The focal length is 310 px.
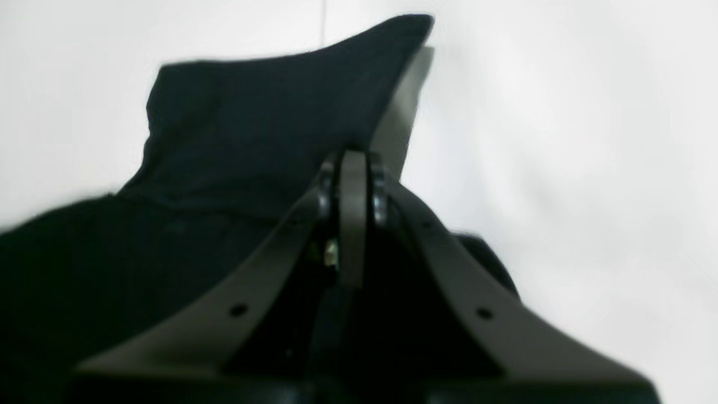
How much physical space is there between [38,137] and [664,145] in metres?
0.44

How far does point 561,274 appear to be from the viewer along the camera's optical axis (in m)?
0.19

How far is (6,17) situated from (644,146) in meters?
0.48

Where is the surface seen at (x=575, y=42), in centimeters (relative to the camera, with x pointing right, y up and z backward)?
(13.5, 10.0, -19.1)

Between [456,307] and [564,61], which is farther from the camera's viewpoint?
[564,61]

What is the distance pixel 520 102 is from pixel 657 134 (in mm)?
80

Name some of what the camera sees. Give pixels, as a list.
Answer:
- T-shirt (264, 129)

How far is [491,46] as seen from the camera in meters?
0.20

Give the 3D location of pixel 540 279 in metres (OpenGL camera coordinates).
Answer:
(0.112, -0.048, -0.189)

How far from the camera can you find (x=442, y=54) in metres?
0.20

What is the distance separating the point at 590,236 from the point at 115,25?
14.66 inches

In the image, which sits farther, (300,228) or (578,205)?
(578,205)

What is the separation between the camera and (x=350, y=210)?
0.10 m

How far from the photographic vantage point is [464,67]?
201 millimetres

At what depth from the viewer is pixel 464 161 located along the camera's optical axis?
0.647ft

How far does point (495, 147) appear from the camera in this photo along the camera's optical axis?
0.20 meters

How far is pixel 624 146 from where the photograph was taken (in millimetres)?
184

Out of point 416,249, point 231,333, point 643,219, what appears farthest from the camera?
point 643,219
